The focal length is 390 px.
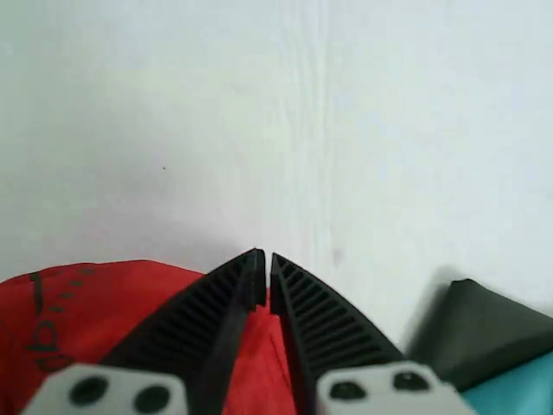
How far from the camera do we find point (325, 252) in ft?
0.650

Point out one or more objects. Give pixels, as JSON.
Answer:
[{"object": "red shirt", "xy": [79, 303]}]

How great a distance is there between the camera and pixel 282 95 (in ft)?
0.641

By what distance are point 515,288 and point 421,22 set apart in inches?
5.62

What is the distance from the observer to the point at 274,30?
0.194 metres

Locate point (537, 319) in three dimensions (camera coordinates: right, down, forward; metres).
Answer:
(0.123, 0.054, 0.190)

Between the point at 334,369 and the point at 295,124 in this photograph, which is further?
the point at 295,124

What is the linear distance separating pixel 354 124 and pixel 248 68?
0.197 ft

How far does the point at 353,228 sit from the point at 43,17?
187 mm

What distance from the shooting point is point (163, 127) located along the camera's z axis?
19.5 cm

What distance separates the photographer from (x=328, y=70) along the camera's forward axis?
19.5 cm

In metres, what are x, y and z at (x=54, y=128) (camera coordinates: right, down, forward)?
(-0.115, -0.039, 0.194)

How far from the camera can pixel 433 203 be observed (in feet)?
0.650

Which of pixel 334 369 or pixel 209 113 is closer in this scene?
pixel 334 369

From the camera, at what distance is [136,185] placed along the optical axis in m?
0.196

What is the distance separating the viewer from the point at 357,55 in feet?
0.641

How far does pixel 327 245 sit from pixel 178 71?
11.4cm

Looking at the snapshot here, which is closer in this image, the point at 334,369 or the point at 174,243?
the point at 334,369
